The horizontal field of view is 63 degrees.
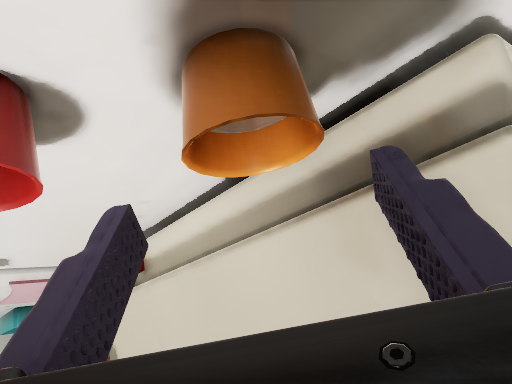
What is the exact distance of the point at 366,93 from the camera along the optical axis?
0.24 m

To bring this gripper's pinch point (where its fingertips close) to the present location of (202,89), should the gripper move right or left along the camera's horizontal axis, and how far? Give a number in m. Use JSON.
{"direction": "left", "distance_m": 0.020}

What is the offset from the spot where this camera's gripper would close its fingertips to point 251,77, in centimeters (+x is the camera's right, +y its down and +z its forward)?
(-0.1, -4.8, 0.8)

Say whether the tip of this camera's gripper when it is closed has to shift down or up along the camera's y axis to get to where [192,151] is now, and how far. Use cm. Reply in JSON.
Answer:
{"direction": "up", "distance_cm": 2.2}

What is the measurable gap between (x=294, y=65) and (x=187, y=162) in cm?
6.3

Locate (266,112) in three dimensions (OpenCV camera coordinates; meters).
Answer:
(0.004, -0.030, 0.154)

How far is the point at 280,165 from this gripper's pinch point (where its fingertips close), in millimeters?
60

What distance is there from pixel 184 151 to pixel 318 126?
56 millimetres

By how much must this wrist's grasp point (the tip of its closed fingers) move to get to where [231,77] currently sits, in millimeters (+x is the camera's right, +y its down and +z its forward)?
(-8, -48, 9)

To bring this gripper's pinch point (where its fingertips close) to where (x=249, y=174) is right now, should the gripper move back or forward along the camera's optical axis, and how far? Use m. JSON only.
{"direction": "forward", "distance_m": 0.059}

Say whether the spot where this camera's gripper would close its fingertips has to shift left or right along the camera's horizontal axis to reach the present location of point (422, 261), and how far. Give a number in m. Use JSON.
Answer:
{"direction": "right", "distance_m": 0.043}

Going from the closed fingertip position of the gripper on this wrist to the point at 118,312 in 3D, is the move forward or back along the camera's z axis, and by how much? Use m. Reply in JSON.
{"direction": "back", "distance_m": 0.027}

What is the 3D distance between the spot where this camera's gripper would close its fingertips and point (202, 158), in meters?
0.06

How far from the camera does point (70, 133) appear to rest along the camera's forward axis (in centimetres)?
22.9

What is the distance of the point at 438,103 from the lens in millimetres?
192

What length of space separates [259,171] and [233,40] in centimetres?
6.8

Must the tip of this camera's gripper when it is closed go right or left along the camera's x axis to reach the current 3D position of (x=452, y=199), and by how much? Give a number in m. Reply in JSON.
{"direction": "right", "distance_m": 0.051}

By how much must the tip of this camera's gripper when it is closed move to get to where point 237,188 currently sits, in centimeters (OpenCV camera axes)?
(-1.3, -0.6, 15.4)

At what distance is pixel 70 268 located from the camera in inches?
4.73

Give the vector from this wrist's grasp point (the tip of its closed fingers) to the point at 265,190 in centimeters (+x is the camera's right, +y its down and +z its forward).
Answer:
(0.8, -0.4, 13.0)
